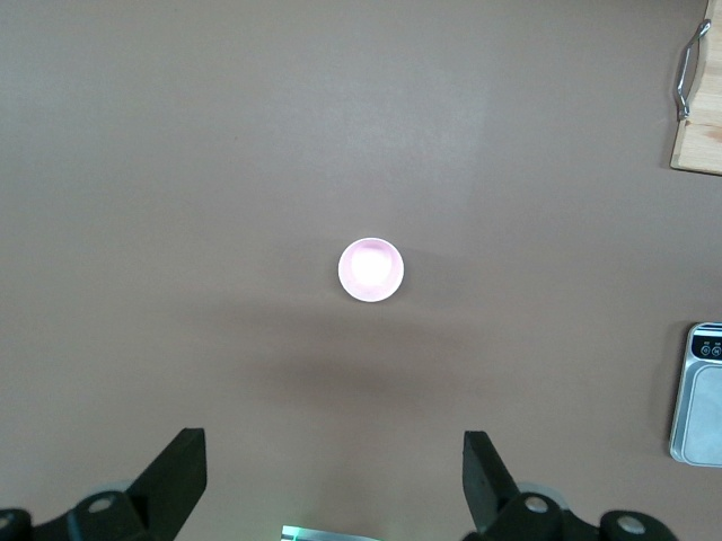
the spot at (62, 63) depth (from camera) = 56.3 centimetres
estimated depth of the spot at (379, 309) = 60.5 centimetres
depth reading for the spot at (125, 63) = 56.1 centimetres
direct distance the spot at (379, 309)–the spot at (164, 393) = 33.8 centimetres
